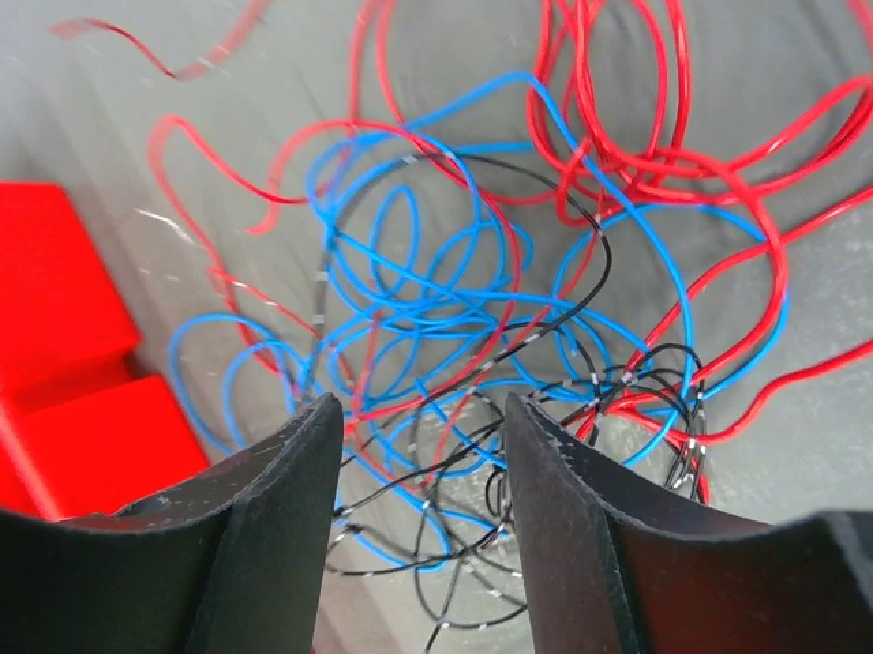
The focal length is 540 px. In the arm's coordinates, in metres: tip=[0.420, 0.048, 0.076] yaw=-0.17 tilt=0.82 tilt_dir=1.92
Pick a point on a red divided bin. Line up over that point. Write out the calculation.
Red divided bin: pixel (96, 436)
Going straight down, the gripper lands at: (497, 361)
Error right in the image ≈ -0.179 m
Error up in the image ≈ -0.047 m
Image right, in the arm's axes = (cos(yaw), sin(yaw)) = (cos(-0.17), sin(-0.17)) = (0.986, -0.169)
Image up, in the arm's axes = (-sin(yaw), cos(yaw)) = (0.169, 0.986)
Move = error right · image right + error up · image up = -0.179 · (0.986, -0.169) + (-0.047) · (0.169, 0.986) = (-0.184, -0.016) m
New position = tip + move = (0.420, 0.048) + (-0.184, -0.016) = (0.236, 0.032) m
Distance to move = √((-0.184)² + (-0.016)²) = 0.185 m
Lined up before moving (within 0.02 m)? 0.185 ≥ 0.02, so no
